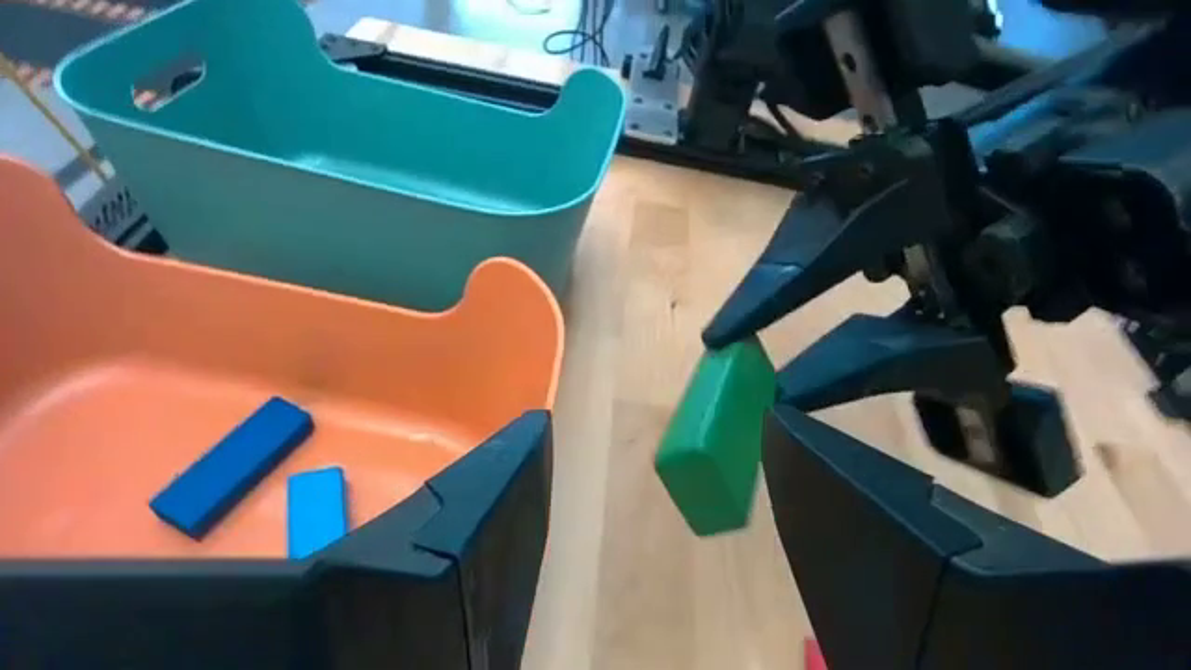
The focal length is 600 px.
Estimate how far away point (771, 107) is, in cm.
56.1
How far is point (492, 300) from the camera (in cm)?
27.3
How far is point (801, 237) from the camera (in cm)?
19.5
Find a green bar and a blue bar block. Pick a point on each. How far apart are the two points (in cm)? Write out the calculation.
Green bar: pixel (709, 453), depth: about 13.7 cm
Blue bar block: pixel (200, 495), depth: about 26.5 cm
Gap in the image plane: about 20.7 cm
Depth gap = 26.5 - 13.7 = 12.8 cm
Straight-line distance = sqrt(gap in the image plane^2 + depth gap^2) = sqrt(20.7^2 + 12.8^2) = 24.3 cm
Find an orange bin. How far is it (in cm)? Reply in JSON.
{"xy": [155, 343], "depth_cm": 30.7}
